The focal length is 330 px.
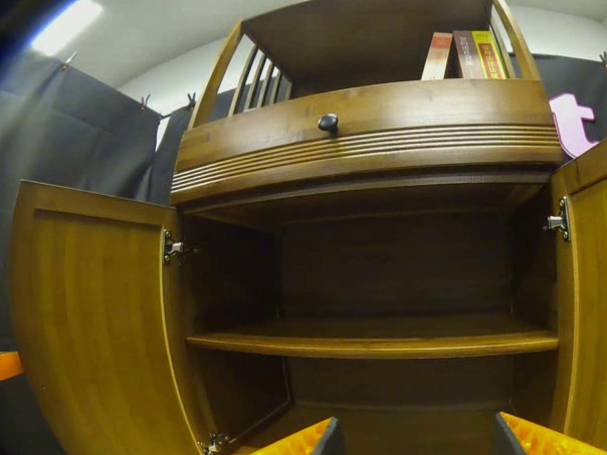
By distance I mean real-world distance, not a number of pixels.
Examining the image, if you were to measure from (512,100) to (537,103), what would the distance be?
3.5 centimetres

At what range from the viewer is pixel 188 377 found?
1.434 feet

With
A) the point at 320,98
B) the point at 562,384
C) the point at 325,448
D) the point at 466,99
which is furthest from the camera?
the point at 320,98

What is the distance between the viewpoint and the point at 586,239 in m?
0.223

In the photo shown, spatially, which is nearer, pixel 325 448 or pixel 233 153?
pixel 325 448

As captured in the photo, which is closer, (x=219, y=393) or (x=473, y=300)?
(x=219, y=393)

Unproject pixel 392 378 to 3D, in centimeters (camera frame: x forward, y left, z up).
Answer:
(66.2, -19.2, -40.4)

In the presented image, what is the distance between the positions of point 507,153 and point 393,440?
2.001ft

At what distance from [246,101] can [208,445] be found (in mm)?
803

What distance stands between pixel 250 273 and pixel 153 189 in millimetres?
652

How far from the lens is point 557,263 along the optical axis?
0.287 meters

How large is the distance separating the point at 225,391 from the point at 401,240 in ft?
1.698

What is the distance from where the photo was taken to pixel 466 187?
13.95 inches

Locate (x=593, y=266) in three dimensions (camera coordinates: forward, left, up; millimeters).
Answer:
(207, -265, -33)

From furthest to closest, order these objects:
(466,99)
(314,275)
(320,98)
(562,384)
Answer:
(314,275) > (320,98) > (466,99) > (562,384)

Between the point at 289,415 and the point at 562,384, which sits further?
the point at 289,415

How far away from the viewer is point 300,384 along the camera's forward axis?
2.511 ft

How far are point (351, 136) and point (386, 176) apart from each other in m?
0.079

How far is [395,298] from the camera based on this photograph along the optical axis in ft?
2.230

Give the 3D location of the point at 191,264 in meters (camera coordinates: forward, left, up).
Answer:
(0.503, 0.186, -0.061)

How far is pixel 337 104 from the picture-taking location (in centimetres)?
41.9

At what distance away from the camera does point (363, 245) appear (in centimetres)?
74.2

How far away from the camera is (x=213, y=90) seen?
0.566m
